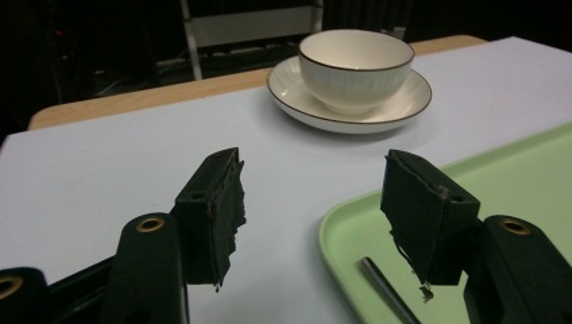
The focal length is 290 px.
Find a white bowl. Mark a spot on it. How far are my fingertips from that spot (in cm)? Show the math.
Where the fingertips would meet: pixel (312, 178), depth: about 11.2 cm
White bowl: pixel (354, 61), depth: about 33.6 cm
Ahead = object depth - fingertip depth = 33.6 - 11.2 = 22.4 cm
Right of the fingertips: about 6.9 cm
Down from the fingertips: about -12.2 cm
Total distance = sqrt(ahead^2 + right^2 + down^2) = sqrt(22.4^2 + 6.9^2 + (-12.2)^2) = 26.4 cm
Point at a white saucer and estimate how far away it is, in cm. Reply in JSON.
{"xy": [293, 91], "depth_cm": 35.1}
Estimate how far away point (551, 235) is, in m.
0.20
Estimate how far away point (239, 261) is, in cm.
19.0
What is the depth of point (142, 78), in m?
1.53
